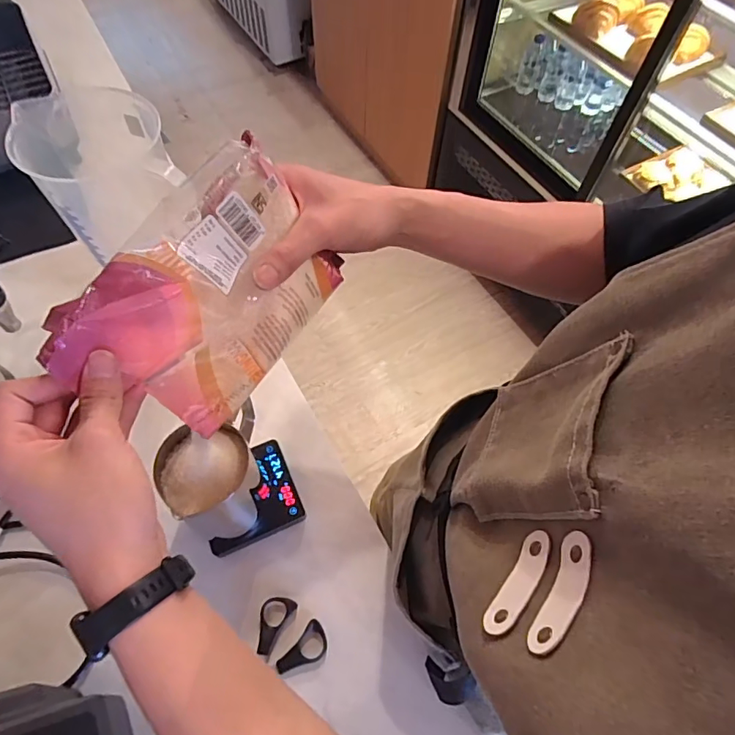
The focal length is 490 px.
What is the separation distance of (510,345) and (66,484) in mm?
1570

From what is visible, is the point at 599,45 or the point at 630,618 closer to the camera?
the point at 630,618

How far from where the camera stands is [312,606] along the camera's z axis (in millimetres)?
479

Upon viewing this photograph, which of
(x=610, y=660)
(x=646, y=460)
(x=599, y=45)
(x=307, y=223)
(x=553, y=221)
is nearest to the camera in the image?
(x=610, y=660)

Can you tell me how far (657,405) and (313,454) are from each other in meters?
0.386

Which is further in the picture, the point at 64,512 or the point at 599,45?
the point at 599,45

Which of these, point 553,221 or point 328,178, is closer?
point 328,178

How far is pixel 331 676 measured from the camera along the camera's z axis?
0.451 meters

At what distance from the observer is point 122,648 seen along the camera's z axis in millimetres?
239

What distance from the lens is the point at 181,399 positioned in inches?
14.08

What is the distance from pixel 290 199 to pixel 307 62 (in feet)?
7.989

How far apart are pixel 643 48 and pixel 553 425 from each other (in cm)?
122.4

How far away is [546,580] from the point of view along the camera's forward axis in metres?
0.262

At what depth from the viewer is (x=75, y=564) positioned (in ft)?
0.831

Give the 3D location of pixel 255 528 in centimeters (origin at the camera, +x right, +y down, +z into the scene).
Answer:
(-11.6, 16.6, 50.2)

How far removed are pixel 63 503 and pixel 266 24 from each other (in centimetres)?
275.7

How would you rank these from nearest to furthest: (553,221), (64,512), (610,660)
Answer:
(610,660), (64,512), (553,221)

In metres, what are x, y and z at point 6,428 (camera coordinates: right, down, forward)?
(-0.198, 0.034, 0.268)

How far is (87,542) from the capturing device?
0.824ft

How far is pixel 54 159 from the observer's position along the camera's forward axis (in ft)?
1.737

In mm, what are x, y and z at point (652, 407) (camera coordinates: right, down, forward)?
(141, 20, 241)

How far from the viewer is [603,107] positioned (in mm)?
1530

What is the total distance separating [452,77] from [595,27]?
476mm
